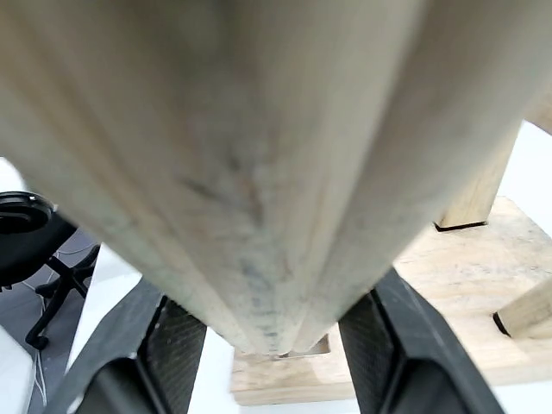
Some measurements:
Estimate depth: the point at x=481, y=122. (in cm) 3.5
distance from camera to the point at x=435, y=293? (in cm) 18.2
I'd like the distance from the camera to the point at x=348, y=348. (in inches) 3.0
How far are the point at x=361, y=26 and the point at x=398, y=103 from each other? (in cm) 1.0
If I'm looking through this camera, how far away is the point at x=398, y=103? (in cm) 3.2
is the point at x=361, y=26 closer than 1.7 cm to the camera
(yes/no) no
